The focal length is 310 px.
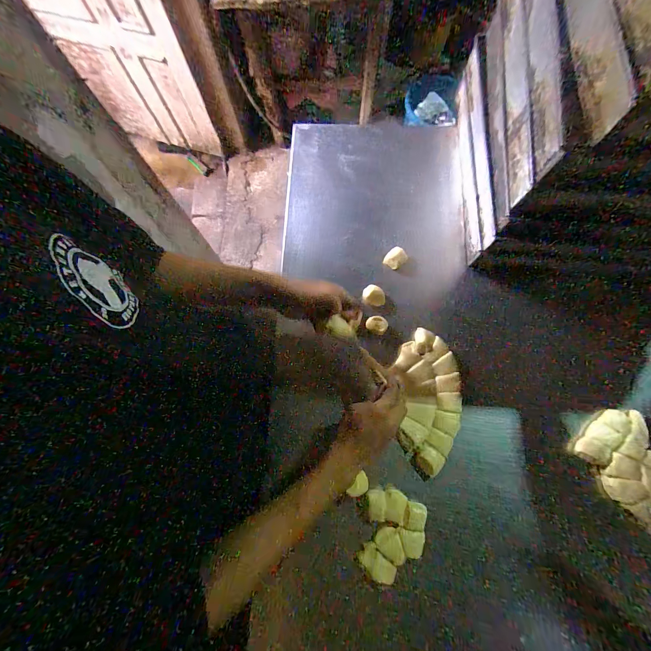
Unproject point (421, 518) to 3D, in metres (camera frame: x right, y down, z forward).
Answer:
(0.148, 0.299, 0.473)

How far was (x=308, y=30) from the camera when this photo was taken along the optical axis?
3.775 ft

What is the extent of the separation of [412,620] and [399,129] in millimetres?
944

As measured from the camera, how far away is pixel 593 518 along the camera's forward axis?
474mm

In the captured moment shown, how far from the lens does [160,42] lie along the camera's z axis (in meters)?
1.230

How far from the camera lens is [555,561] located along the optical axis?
454 millimetres

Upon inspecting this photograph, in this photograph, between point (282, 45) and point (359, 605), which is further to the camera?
point (282, 45)

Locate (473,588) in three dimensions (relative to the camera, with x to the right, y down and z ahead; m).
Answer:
(0.211, 0.375, 0.435)

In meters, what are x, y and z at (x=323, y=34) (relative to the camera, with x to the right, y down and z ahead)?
(-0.008, -1.095, 1.148)

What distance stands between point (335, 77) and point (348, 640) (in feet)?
5.692

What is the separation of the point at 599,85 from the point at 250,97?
1590 mm

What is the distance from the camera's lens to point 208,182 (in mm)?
1826

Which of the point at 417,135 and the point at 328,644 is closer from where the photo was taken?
the point at 328,644

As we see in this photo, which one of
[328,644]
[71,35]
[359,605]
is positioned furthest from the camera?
[71,35]

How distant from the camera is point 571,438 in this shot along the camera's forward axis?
505 mm

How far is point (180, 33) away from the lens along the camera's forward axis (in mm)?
1287

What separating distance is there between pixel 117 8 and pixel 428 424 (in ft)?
5.808

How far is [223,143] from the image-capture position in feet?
5.586

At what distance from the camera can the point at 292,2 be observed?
1.052 m

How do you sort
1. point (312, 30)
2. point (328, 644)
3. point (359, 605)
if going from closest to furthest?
point (328, 644)
point (359, 605)
point (312, 30)

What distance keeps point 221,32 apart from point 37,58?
38.82 inches

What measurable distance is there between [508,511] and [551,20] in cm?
70.6

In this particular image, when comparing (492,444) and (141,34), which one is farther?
(141,34)
